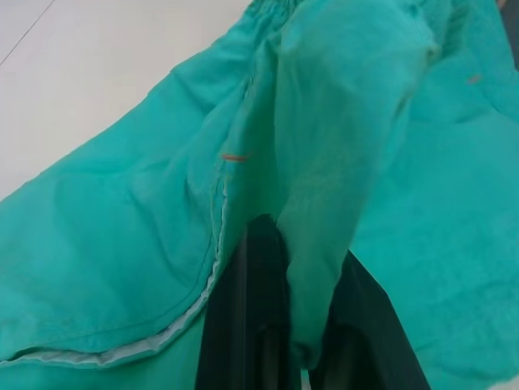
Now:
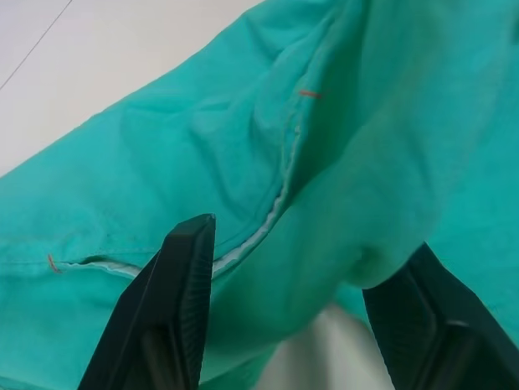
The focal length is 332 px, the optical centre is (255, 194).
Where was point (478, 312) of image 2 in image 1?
on the gripper
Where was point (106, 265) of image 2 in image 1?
[40, 356]
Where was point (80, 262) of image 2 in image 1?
[9, 358]
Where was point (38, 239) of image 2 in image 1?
out of view
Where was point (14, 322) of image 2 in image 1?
out of view
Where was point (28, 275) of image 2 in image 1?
out of view
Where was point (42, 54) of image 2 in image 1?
out of view
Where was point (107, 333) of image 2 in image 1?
on the gripper
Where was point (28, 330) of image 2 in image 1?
out of view
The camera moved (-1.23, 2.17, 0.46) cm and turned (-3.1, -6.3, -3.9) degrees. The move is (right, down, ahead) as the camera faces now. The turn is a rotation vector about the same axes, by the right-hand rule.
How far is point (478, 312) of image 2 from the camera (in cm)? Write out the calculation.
Same point in image 1: it moves with the camera, so can't triangulate
Estimated depth ≈ 6.1 cm
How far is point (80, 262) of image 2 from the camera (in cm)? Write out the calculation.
Same point in image 1: (9, 358)
Lens distortion: small
Without the rotation = (9, 358) rotated by (3.1, 6.3, 3.9) degrees = (57, 311)
Disparity in y = 311 - 262 = 49 px
Pixels from centre = 311 - 194 = 117 px
Depth = (focal length · move down - pixels from centre · move ahead) / disparity = (332 · 2.17 - 117 · 0.46) / 49 = (720.44 - 53.82) / 49 = 666.62 / 49 = 13.6 cm
